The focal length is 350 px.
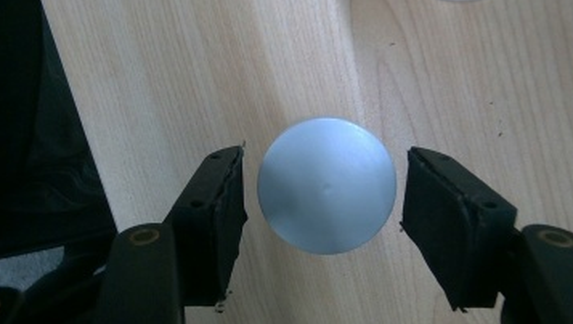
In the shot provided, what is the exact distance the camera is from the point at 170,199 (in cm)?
15.9

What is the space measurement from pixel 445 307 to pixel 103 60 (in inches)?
7.45

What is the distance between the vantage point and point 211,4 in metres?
0.148

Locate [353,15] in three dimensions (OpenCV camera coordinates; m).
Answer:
(0.029, -0.063, 0.145)

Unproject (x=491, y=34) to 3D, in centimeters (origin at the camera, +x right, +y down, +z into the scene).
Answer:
(8.8, -5.4, 14.4)

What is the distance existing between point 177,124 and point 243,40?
47mm

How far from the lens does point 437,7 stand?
14.3cm

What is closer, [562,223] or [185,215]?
[185,215]

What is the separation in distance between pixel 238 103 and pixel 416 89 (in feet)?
0.254

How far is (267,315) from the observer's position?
16.3 cm

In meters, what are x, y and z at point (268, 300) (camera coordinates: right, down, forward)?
(-0.008, 0.064, 0.162)

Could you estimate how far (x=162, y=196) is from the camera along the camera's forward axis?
15.9cm

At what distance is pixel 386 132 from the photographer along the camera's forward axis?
15.1 centimetres

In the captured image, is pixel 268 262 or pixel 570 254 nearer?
pixel 570 254

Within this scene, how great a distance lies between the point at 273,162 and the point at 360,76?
7.0cm

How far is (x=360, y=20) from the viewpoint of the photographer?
14.6cm

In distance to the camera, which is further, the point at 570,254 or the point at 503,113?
the point at 503,113

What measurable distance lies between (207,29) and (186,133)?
0.151ft

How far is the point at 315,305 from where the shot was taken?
0.161 meters

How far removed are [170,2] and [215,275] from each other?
0.124 metres

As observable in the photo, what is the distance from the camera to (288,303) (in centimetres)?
16.2
